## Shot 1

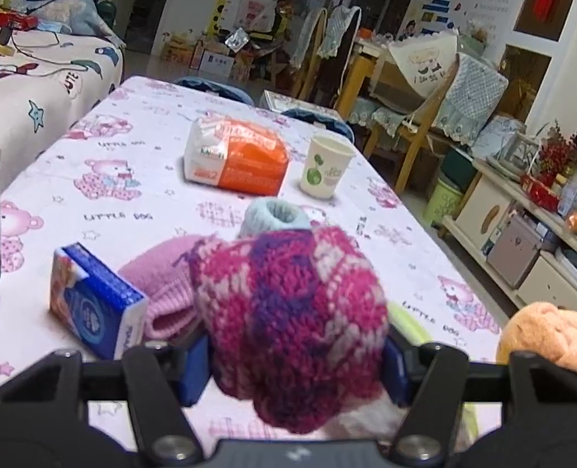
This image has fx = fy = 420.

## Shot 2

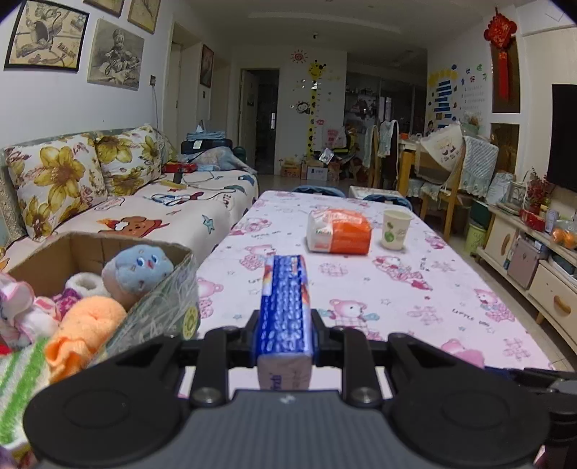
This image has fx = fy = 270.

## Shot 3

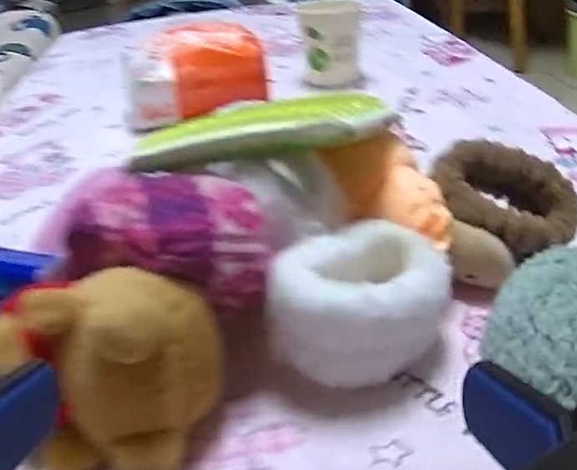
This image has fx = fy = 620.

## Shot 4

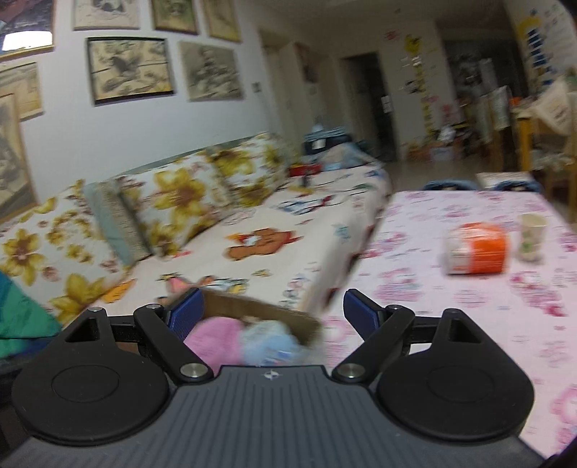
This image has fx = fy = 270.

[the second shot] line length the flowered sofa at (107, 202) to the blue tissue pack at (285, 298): 120.1 cm
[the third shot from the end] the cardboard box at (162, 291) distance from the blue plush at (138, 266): 2.7 cm
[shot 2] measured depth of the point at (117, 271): 17.6 cm
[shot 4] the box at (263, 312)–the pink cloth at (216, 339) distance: 8.2 cm
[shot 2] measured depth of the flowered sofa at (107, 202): 99.0 cm
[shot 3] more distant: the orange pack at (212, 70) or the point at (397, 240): The orange pack at (212, 70)
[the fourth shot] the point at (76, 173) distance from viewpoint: 87.0 cm
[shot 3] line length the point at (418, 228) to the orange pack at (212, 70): 29.1 cm
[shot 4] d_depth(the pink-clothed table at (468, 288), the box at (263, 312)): 6.1 cm
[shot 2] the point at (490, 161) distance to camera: 141.9 cm
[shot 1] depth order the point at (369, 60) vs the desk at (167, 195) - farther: The point at (369, 60)
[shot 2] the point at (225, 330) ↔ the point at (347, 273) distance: 36.8 cm
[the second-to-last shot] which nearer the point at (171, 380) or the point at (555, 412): The point at (555, 412)
